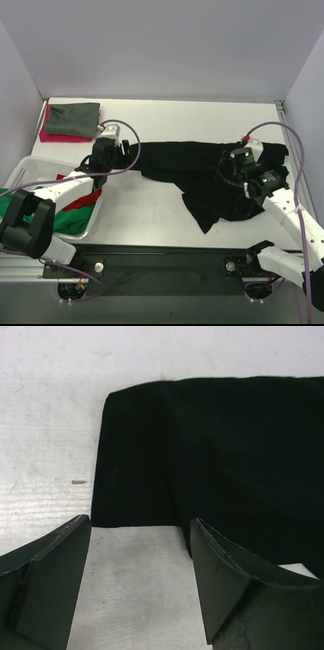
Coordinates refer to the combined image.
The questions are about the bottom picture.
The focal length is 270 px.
How big is the sideways gap from the hand to the black t-shirt located at (238, 456), and which way in centimetres? Round it. Answer: right: 9 centimeters
Ignoring left-right and up-down, how far ahead of the fingers along the gripper's pointing direction is the black t-shirt located at (238, 456) in centimetres? Round it. Answer: around 11 centimeters
